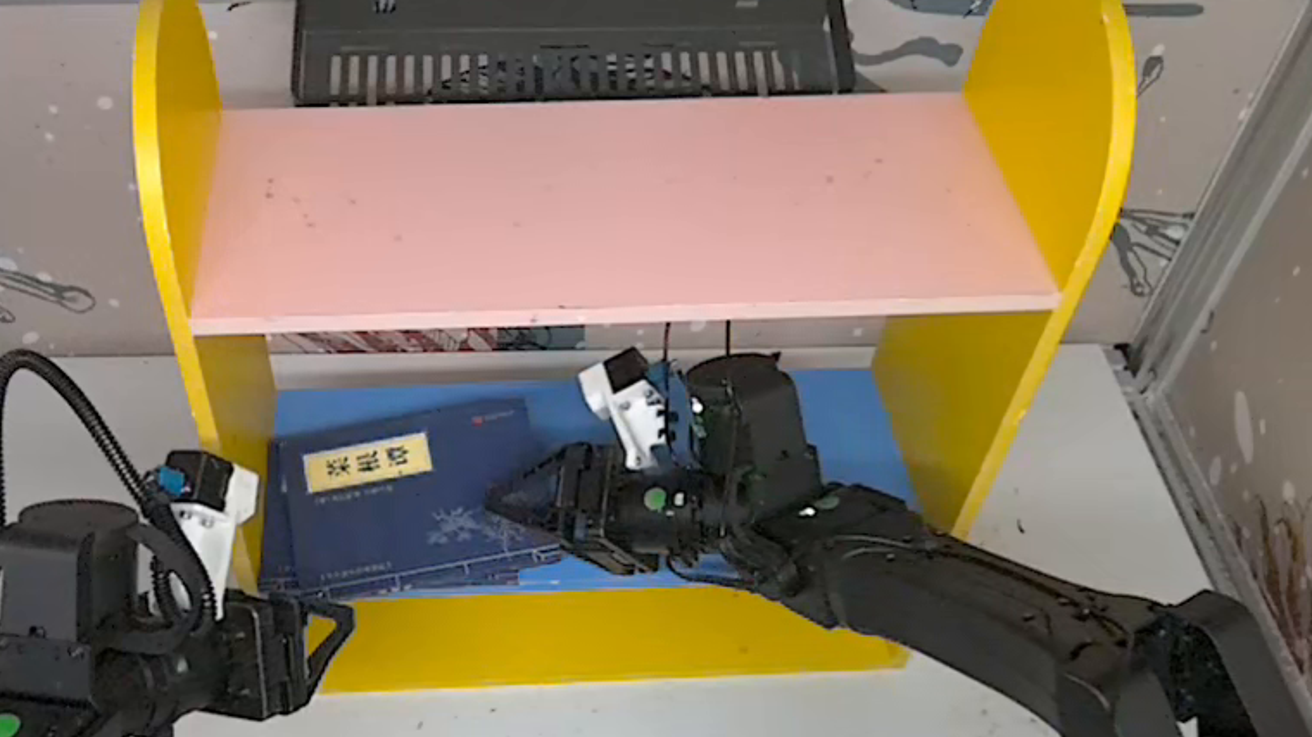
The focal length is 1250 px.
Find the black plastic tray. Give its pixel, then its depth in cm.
(404, 50), 95.5 cm
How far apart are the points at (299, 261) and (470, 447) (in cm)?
23.9
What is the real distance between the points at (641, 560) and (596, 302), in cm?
23.2
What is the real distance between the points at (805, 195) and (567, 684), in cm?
44.1
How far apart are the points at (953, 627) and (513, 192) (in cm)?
35.5
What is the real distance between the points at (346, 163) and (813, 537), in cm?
36.3
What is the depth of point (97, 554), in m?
0.598
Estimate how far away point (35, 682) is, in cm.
59.0
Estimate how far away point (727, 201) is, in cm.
75.8
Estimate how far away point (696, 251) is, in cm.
73.5
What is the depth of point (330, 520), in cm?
90.1
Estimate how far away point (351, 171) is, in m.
0.774
